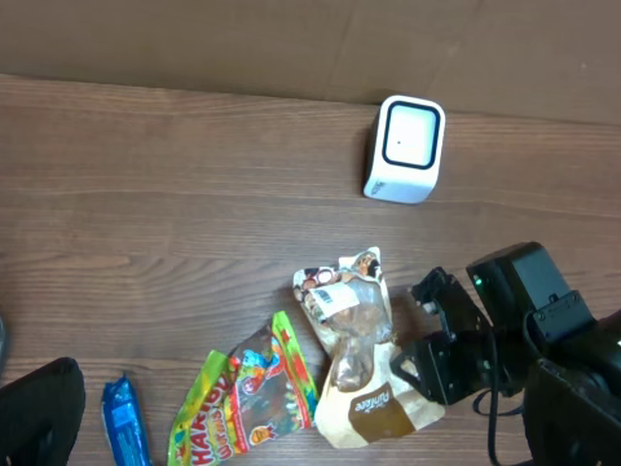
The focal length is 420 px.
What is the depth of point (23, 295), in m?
0.492
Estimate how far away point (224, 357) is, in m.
0.497
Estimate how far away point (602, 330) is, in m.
0.298
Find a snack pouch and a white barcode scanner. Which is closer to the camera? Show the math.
Snack pouch: at (250, 403), depth ≈ 44.4 cm
White barcode scanner: at (410, 121), depth ≈ 55.1 cm
Depths: 44.4 < 55.1
Closer: snack pouch
